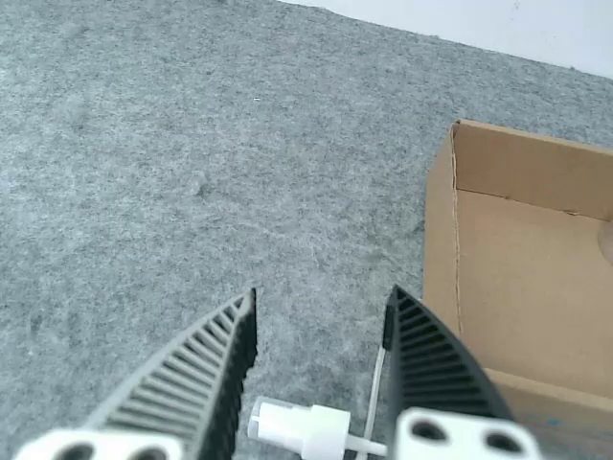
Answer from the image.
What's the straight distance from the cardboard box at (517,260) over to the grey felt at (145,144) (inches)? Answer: 11.7 inches
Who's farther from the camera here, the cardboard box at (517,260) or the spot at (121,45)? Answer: the spot at (121,45)
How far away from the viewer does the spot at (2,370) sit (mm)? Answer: 245 millimeters
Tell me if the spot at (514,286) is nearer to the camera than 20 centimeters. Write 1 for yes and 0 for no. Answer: 0
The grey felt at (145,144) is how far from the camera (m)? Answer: 0.346 meters
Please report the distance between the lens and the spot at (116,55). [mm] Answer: 404 millimeters
